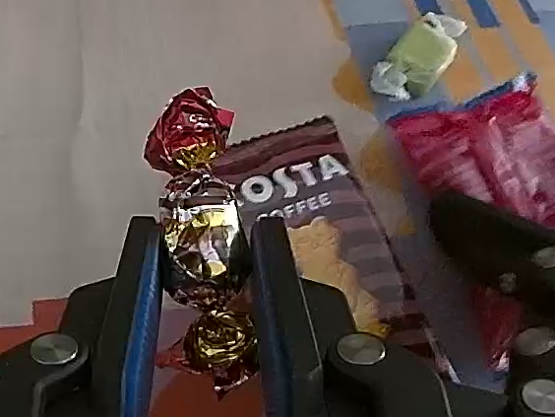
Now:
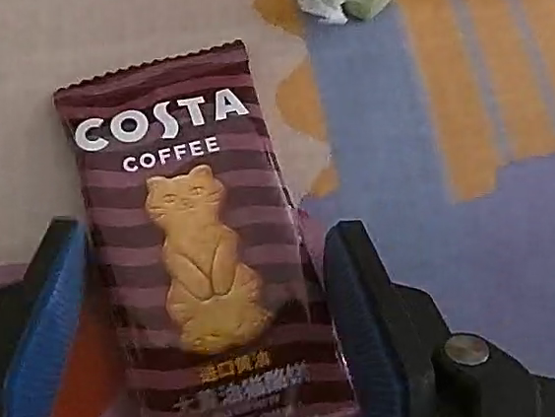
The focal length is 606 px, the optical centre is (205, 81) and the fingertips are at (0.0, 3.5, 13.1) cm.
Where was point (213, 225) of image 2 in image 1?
[335, 262]
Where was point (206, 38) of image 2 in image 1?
[299, 115]
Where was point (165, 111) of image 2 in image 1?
[283, 175]
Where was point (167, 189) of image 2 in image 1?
[298, 235]
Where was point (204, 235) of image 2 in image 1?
[330, 269]
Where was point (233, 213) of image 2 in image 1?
[349, 251]
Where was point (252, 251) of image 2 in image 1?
[367, 280]
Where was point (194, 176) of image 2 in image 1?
[315, 225]
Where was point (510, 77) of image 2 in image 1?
[530, 136]
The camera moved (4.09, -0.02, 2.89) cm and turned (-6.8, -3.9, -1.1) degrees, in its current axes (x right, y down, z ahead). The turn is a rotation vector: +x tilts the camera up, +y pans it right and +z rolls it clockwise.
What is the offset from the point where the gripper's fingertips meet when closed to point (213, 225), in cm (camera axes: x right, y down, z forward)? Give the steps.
In image 1: (335, 262)
Lens distortion: small
Corrected for the turn = (335, 262) rotated by (6.8, 3.9, 1.1) degrees = (372, 191)
Shift in x = 372 - 213 = 159 px
Pixels from centre = 372 - 205 = 167 px
Depth = (focal length × move right - pixels from centre × move ahead) / shift = (606 × 4.09 - 167 × 2.89) / 159 = (2478.54 - 482.63) / 159 = 1995.91 / 159 = 12.6 cm
Right of the camera = (x - centre x) × depth / focal length = (213 - 205) × 12.6 / 606 = 0.2 cm
Down from the camera = (y - centre y) × depth / focal length = (225 - 81) × 12.6 / 606 = 3.0 cm
Offset = (right, down, depth) - fingertips = (0.2, 3.0, 12.6) - (0.0, 3.5, 13.1) = (0.2, -0.5, -0.5) cm
Between the fingers? yes
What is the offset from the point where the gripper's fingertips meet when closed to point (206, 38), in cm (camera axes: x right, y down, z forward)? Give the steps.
In image 1: (299, 115)
Lens distortion: small
Corrected for the turn = (299, 115) rotated by (6.8, 3.9, 1.1) degrees = (342, 45)
Shift in x = 342 - 206 = 136 px
Pixels from centre = 342 - 205 = 137 px
Depth = (focal length × move right - pixels from centre × move ahead) / shift = (606 × 4.09 - 137 × 2.89) / 136 = (2478.54 - 395.93) / 136 = 2082.61 / 136 = 15.3 cm
Right of the camera = (x - centre x) × depth / focal length = (206 - 205) × 15.3 / 606 = 0.0 cm
Down from the camera = (y - centre y) × depth / focal length = (38 - 81) × 15.3 / 606 = -1.1 cm
Offset = (right, down, depth) - fingertips = (0.0, -1.1, 15.3) - (0.0, 3.5, 13.1) = (0.0, -4.6, 2.2) cm
Between the fingers? no
